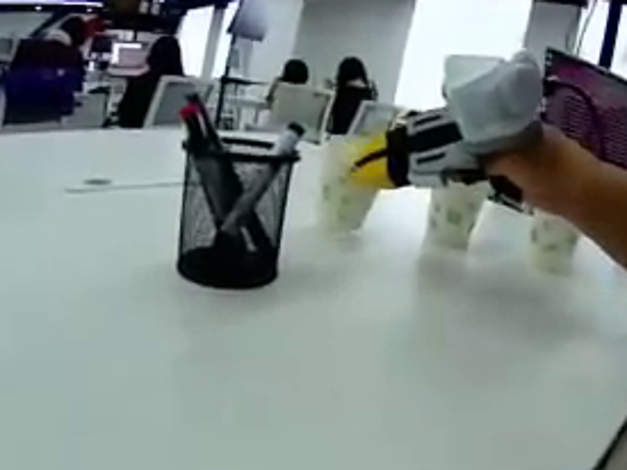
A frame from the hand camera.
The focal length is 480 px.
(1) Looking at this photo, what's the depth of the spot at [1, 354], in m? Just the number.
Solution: 0.222
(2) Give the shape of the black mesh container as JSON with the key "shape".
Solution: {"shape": "cylindrical"}
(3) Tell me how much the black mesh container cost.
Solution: I can't tell from the photo how much the black mesh container cost.
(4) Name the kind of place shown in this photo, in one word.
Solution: Office
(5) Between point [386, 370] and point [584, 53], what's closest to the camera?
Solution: point [386, 370]
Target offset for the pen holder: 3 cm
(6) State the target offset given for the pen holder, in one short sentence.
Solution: The target offset for the pen holder is 3 cm.
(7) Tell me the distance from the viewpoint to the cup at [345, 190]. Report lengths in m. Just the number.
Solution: 0.481
